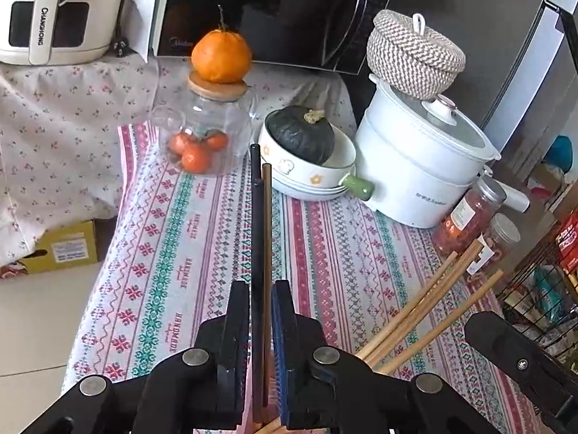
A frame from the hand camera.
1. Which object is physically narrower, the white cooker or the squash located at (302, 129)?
squash
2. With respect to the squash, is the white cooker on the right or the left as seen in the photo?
right
